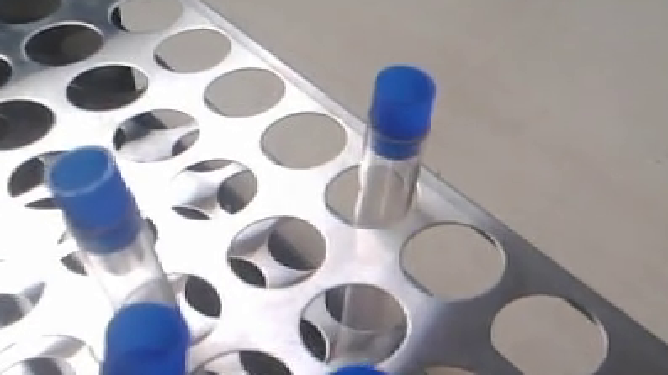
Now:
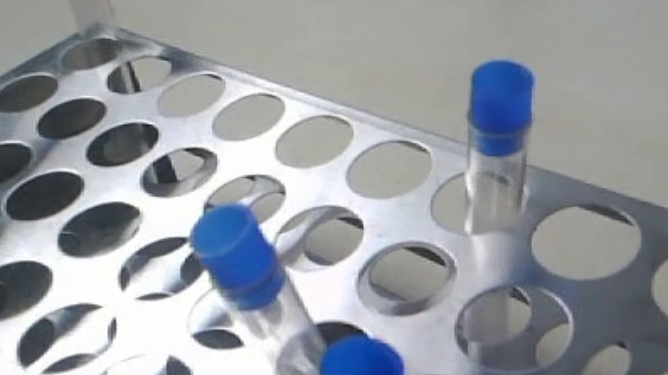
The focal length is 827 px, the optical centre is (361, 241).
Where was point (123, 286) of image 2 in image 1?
[12, 188]
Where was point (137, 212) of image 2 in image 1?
[51, 117]
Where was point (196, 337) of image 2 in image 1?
[66, 255]
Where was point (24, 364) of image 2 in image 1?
out of view
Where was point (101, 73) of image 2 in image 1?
out of view
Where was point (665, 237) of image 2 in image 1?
[525, 276]
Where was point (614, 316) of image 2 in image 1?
[449, 340]
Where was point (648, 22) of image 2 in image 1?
[641, 53]
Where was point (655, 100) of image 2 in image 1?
[619, 132]
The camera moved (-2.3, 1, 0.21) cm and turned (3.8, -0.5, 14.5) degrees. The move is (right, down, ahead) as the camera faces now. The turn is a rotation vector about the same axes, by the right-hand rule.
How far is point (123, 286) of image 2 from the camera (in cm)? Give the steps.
Match in image 1: (12, 188)
Lens distortion: small
With the camera's turn undone = (12, 188) rotated by (-3.8, 0.5, -14.5) degrees = (25, 330)
Disparity in x = 25 - 123 = -98 px
Pixels from centre = 25 - 361 = -336 px
Depth = (focal length * move right - pixels from centre * move ahead) / disparity = (827 * (-2.3) - (-336) * 0.21) / (-98) = (-1902.1 - (-70.56)) / (-98) = -1831.54 / (-98) = 18.7 cm
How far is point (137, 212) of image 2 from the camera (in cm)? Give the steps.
Match in image 1: (51, 117)
Lens distortion: small
With the camera's turn undone = (51, 117) rotated by (-3.8, 0.5, -14.5) degrees = (46, 252)
Disparity in x = 46 - 137 = -91 px
Pixels from centre = 46 - 361 = -315 px
Depth = (focal length * move right - pixels from centre * move ahead) / disparity = (827 * (-2.3) - (-315) * 0.21) / (-91) = (-1902.1 - (-66.15)) / (-91) = -1835.95 / (-91) = 20.2 cm
